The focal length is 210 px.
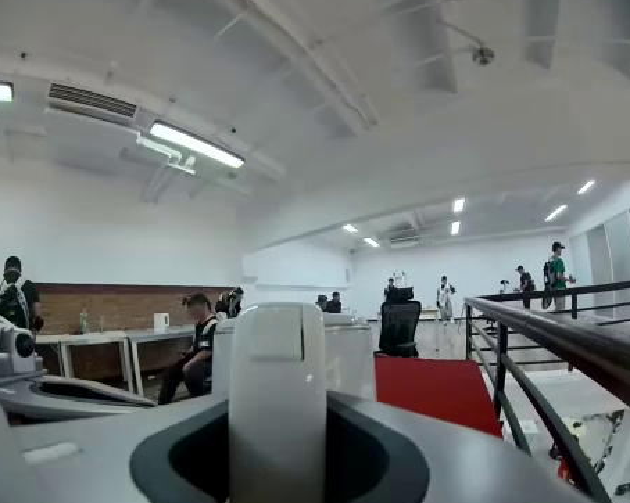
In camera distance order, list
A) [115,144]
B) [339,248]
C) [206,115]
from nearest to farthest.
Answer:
[115,144] → [206,115] → [339,248]

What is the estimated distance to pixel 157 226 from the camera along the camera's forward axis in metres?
2.548

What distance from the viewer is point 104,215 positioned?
6.382 feet

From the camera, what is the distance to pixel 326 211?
9.306 ft

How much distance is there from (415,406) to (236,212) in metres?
3.980

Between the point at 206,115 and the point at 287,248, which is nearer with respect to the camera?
the point at 206,115

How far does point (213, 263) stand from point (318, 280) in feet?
9.377

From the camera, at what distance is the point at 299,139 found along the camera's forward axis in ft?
8.943

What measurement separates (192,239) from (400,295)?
9.966 feet

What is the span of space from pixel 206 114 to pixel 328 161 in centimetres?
165.4

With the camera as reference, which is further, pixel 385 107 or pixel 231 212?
pixel 231 212

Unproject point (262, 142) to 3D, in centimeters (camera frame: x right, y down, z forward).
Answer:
(-63.5, -144.6, 257.8)

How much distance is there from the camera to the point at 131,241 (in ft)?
7.216

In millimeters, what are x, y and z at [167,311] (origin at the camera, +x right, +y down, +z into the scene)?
(-2137, 817, 2478)

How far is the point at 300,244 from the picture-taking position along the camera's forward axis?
5.111 metres

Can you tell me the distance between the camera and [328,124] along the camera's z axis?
8.366 feet

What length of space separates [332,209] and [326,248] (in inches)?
121.32

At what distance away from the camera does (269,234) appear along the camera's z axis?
3.384m

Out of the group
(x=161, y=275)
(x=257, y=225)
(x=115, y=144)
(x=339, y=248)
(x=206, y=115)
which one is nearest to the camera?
(x=115, y=144)

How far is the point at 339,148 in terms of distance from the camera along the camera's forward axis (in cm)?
281.0

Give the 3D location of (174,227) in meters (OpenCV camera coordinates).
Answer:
(-2.114, -0.426, 2.768)

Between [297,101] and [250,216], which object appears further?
[250,216]

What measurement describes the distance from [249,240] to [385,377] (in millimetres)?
3351
